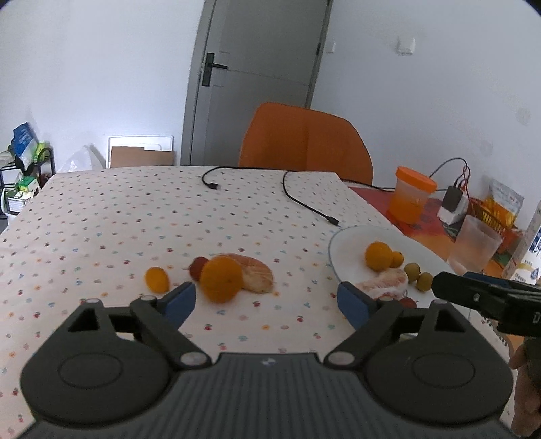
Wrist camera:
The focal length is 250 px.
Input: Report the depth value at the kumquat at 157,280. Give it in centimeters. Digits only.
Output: 22.8
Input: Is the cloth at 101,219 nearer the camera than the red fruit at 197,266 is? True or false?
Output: false
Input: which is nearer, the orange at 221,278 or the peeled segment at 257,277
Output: orange
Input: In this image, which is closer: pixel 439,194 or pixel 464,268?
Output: pixel 464,268
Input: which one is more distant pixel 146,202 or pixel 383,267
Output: pixel 146,202
